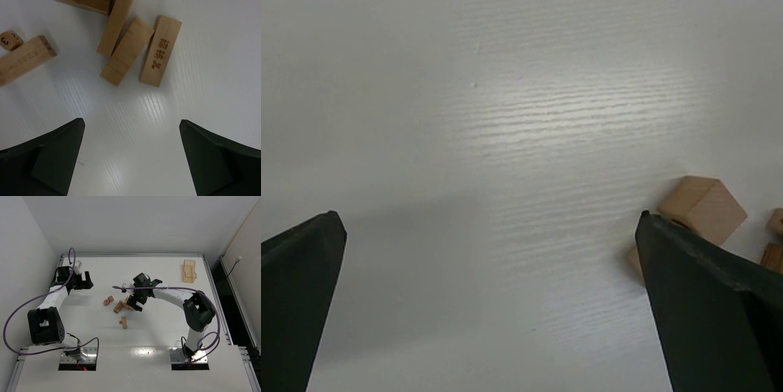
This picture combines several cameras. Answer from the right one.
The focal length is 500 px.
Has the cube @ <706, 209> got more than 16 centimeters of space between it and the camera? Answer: Yes
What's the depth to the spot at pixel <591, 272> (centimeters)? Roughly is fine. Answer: It's roughly 29 centimeters from the lens.
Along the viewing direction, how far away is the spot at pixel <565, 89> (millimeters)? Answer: 279 millimeters.
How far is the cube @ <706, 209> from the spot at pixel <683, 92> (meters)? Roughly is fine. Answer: Estimated: 0.07 meters.
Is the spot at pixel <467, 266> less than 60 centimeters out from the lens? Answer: Yes
